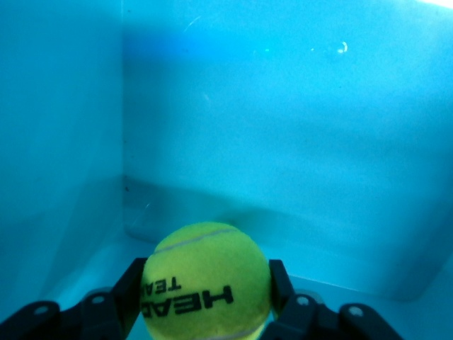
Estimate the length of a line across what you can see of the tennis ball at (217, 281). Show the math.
Real size: about 6.1 cm
Opposite edges: (141, 281), (270, 281)
Size in pixels = 270 - 141 = 129 px
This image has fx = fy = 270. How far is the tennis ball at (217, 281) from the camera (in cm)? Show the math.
Distance = focal length * real size / size in pixels = 270 * 6.1 / 129 = 12.8 cm
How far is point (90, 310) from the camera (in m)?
0.105
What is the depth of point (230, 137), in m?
0.160
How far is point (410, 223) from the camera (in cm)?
16.7
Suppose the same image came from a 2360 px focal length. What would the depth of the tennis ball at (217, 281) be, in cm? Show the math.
Distance = focal length * real size / size in pixels = 2360 * 6.1 / 129 = 111.6 cm
